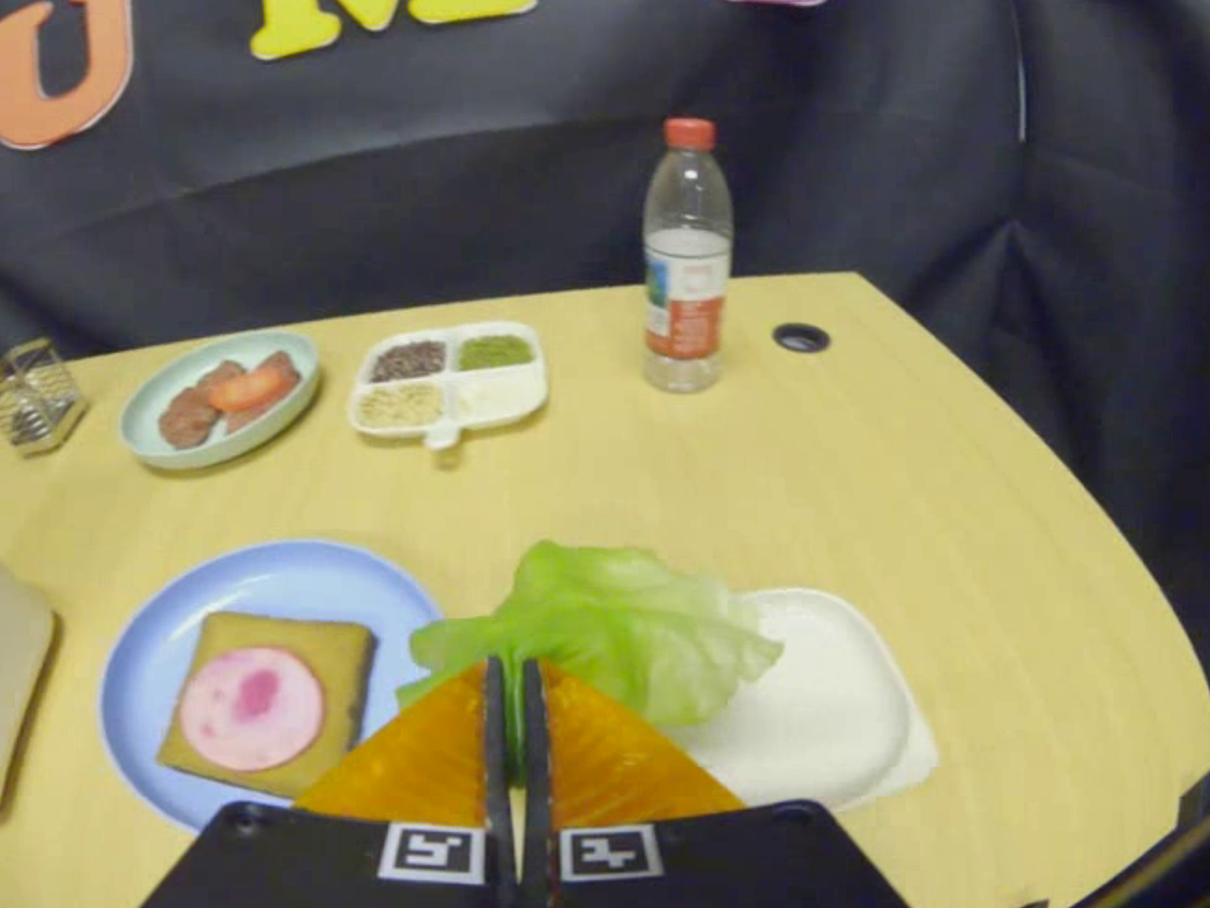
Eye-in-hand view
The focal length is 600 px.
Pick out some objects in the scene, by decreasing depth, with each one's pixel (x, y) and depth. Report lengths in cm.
tomato slice: [255, 387], 50.8 cm
white divided dish: [496, 396], 46.8 cm
plastic bottle: [689, 231], 39.1 cm
blue plate: [147, 667], 25.7 cm
pink ham slice: [249, 708], 22.4 cm
white divided dish: [834, 723], 20.9 cm

